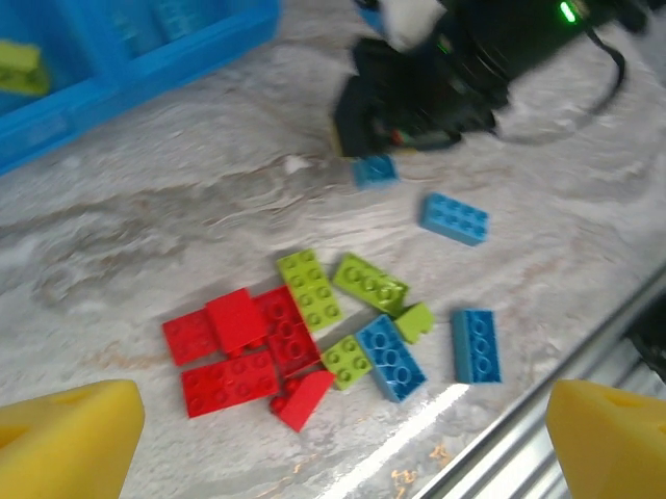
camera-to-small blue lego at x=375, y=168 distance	36.1 centimetres
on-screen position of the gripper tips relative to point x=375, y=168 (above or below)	below
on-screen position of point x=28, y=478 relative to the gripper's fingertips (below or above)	below
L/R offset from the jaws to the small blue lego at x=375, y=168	right by 2.8 centimetres
